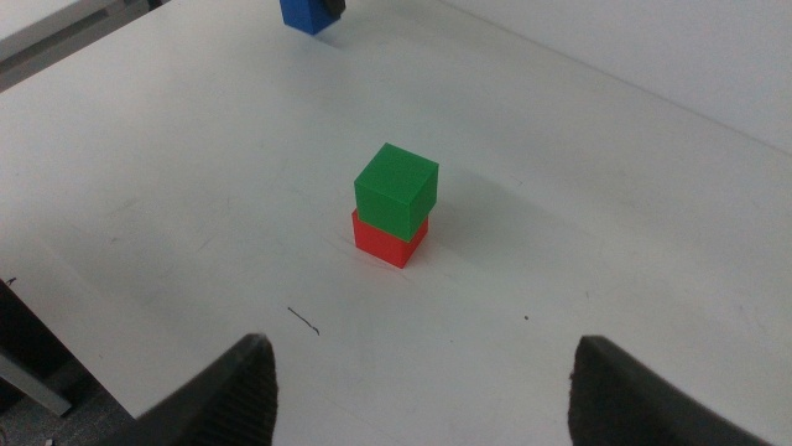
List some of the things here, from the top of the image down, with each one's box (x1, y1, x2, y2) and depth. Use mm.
- green cube: [354, 144, 439, 242]; 437 mm
- red cube: [351, 209, 428, 269]; 495 mm

